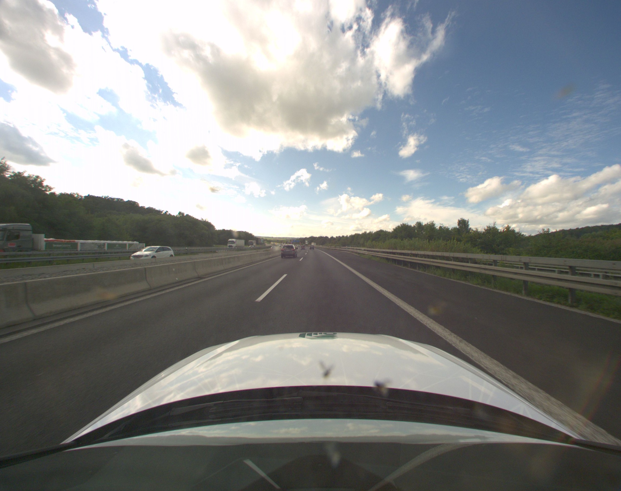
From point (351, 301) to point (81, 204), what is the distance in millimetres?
57518

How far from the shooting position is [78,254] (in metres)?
23.2

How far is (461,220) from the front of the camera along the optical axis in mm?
71764

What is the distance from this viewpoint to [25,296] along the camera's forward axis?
5081 millimetres

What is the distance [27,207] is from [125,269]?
40635 millimetres

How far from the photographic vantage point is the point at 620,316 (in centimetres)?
511

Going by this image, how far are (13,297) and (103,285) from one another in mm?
2091

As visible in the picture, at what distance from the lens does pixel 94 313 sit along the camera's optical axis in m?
5.52

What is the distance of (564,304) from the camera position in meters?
6.21

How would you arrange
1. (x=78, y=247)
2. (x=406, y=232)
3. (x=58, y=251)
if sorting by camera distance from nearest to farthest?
1. (x=58, y=251)
2. (x=78, y=247)
3. (x=406, y=232)

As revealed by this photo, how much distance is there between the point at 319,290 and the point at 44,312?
690 centimetres

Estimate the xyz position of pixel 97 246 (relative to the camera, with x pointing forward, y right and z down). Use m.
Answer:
(28.02, -26.17, 0.31)

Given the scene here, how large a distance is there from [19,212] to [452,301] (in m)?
50.5

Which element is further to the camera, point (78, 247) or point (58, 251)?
point (78, 247)

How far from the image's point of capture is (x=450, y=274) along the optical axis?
38.0 ft

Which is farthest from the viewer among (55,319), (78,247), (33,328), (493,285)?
(78,247)

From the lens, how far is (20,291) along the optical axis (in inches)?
197

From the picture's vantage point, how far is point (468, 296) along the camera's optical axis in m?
6.69

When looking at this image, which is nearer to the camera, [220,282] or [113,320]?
[113,320]

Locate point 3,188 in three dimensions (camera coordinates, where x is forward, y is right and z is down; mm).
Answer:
(29663, -39706, -7020)

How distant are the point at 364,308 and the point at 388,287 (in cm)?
297

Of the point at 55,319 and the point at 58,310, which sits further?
the point at 58,310

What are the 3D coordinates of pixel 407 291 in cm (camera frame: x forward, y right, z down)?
(750, 300, 151)
